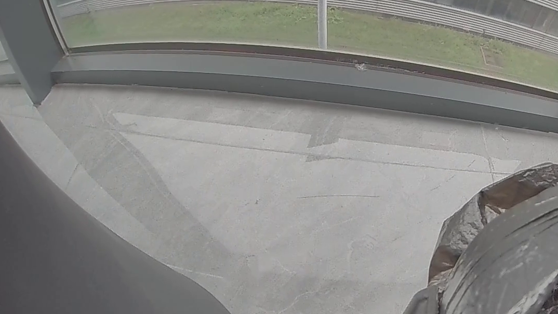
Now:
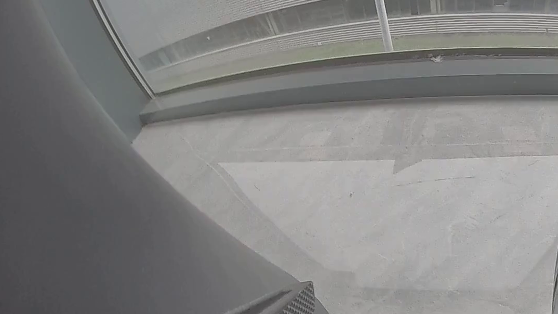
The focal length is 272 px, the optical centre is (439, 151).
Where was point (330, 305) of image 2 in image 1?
[234, 312]
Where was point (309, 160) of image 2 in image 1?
[218, 157]
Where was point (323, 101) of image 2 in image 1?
[239, 90]
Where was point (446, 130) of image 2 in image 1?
[357, 144]
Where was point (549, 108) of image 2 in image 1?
[460, 133]
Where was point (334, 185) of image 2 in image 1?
[241, 189]
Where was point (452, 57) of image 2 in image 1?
[376, 67]
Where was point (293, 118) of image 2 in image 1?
[205, 105]
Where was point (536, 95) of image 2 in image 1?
[451, 118]
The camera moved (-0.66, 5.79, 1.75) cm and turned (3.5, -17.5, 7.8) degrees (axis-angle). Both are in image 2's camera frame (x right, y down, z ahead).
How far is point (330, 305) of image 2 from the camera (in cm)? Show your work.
Match in image 1: (234, 312)
Lens distortion: too large to triangulate
Depth by eye: about 26.8 cm
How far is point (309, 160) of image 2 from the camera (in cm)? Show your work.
Match in image 1: (218, 157)
Lens distortion: too large to triangulate
Depth by eye: about 41.5 cm
